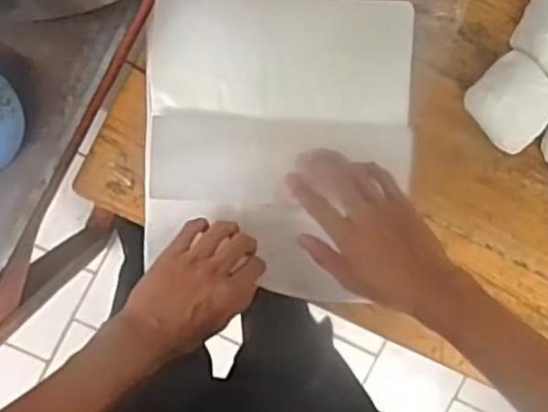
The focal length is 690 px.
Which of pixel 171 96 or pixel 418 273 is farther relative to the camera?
pixel 171 96

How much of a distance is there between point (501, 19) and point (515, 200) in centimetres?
18.4

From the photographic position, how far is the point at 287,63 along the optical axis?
663mm

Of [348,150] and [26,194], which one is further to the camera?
[348,150]

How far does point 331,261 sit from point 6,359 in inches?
35.18

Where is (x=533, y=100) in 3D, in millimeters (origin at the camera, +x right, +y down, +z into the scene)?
(243, -99, 628)

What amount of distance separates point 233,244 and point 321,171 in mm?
103

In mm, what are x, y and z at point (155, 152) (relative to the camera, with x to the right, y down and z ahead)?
(-110, -50, 656)

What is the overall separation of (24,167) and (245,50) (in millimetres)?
225

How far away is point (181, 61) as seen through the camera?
0.652 meters

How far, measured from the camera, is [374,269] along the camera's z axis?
1.917 ft

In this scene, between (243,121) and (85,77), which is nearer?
(85,77)

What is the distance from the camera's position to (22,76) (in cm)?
60.6

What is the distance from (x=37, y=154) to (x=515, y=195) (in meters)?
0.463

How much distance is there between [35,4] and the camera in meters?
0.583

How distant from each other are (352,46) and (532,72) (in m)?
0.171

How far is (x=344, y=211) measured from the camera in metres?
0.603

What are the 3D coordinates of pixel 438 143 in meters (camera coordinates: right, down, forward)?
(0.166, -0.063, 0.685)

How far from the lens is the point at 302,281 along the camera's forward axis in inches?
25.66

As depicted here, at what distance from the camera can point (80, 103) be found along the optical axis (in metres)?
0.605

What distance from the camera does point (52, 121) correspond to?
0.607 m
